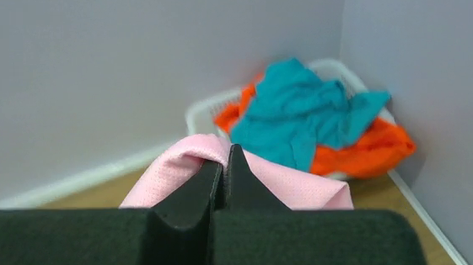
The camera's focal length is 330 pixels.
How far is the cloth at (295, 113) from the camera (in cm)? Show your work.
Physical size ≈ 21.3 cm
Edge pixels: (253, 98), (359, 138)
Size in pixels = √((359 − 253)² + (138 − 98)²) = 113 px
Distance = focal length × physical size / size in pixels = 330 × 21.3 / 113 = 62.2 cm
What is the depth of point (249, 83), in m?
0.711
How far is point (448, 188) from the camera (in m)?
0.528
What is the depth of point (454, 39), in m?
0.416
